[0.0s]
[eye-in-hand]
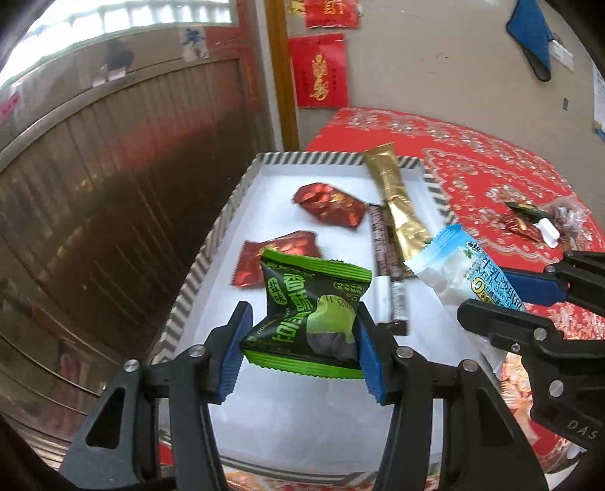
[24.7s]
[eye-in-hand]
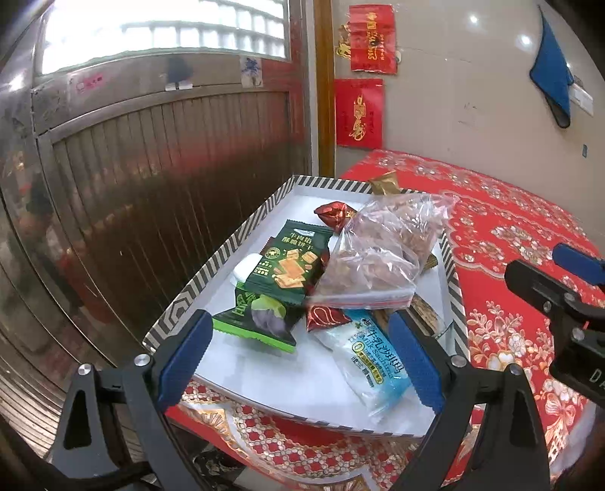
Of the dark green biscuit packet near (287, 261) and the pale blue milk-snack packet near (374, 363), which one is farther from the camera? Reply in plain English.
I'd go with the dark green biscuit packet.
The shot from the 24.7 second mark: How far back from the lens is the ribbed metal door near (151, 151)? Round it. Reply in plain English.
I'd say 12 inches.
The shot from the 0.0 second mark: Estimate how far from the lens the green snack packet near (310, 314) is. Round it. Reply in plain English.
About 4 inches.
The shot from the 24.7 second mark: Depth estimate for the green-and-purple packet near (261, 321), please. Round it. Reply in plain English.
It's roughly 6 inches from the lens.
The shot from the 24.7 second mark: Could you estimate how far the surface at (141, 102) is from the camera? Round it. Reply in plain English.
I'd estimate 10 inches.
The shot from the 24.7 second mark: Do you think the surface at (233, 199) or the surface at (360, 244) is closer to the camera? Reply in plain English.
I'd say the surface at (360, 244).
